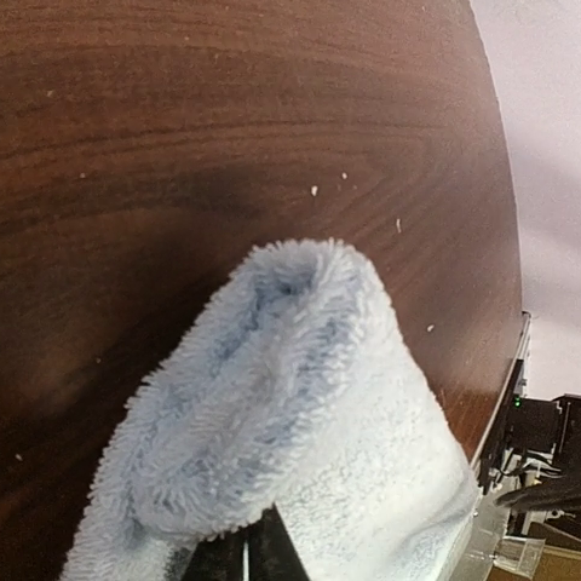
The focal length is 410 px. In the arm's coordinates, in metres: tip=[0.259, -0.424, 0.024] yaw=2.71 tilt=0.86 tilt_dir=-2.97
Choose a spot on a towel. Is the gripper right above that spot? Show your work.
Towel: pixel (292, 400)
Where the gripper would land: (206, 493)
Gap right in the picture ≈ -0.012 m, after correcting for the viewing angle (in raw pixels, the point is right of the landing spot)
Gap up in the picture ≈ 0.035 m
Picture right, in the arm's axes = (cos(yaw), sin(yaw)) = (cos(2.71), sin(2.71)) = (-0.908, 0.418)
Picture up, in the arm's axes = (-sin(yaw), cos(yaw)) = (-0.418, -0.908)
Move = gap right · picture right + gap up · picture up = -0.012 · (-0.908, 0.418) + 0.035 · (-0.418, -0.908) = (-0.004, -0.037) m
Target = tip + move = (0.259, -0.424) + (-0.004, -0.037) = (0.255, -0.461) m
Distance to move = √((-0.004)² + (-0.037)²) = 0.037 m
Lined up (within 0.02 m)? 0.037 ≥ 0.02, so no
